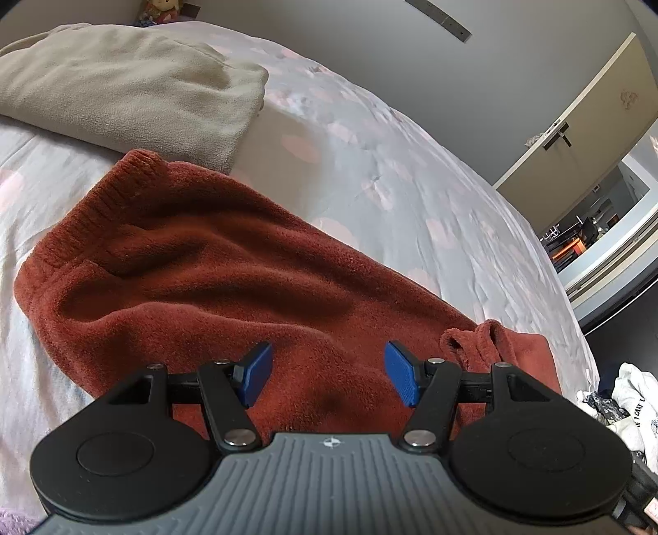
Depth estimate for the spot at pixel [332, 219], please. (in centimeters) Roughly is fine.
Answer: 39 centimetres
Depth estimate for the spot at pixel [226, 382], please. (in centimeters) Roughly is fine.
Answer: 8 centimetres
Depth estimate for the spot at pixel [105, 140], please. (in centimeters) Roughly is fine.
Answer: 23 centimetres
